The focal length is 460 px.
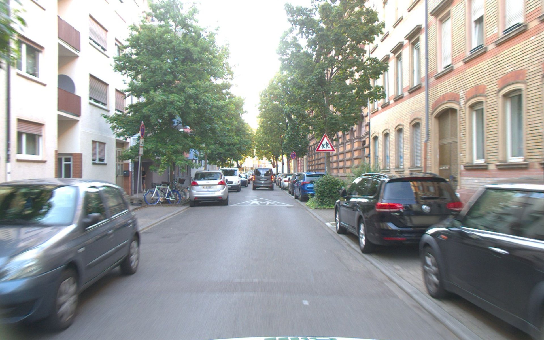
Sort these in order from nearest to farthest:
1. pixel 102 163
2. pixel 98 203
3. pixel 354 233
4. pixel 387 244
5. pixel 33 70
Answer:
pixel 98 203 < pixel 387 244 < pixel 354 233 < pixel 33 70 < pixel 102 163

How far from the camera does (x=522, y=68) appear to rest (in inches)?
468

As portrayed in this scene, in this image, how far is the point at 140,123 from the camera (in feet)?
70.4

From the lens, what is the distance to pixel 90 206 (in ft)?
18.5

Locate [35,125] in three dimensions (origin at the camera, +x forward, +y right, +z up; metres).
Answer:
(16.76, -8.82, 1.44)

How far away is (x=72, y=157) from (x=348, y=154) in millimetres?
20975

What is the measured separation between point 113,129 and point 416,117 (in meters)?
14.0

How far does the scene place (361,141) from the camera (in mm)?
31716

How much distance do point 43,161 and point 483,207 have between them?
16.8 metres

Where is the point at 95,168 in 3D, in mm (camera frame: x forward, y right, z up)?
(22467, -8862, -53)

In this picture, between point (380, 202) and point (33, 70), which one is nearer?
point (380, 202)

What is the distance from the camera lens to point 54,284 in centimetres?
421

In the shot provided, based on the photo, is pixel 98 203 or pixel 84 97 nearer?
pixel 98 203

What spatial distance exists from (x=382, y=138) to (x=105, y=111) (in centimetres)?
1501

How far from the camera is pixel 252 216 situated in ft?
51.9

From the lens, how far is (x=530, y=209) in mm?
3880

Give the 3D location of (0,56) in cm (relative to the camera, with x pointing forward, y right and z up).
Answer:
(669, -403, 154)

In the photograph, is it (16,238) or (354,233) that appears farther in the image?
(354,233)

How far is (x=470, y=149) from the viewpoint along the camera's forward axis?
1496cm

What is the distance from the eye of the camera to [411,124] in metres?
20.8

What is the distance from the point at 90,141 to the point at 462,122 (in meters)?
16.4

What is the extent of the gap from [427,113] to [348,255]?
11.6 meters

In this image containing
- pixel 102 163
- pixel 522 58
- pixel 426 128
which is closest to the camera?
pixel 522 58
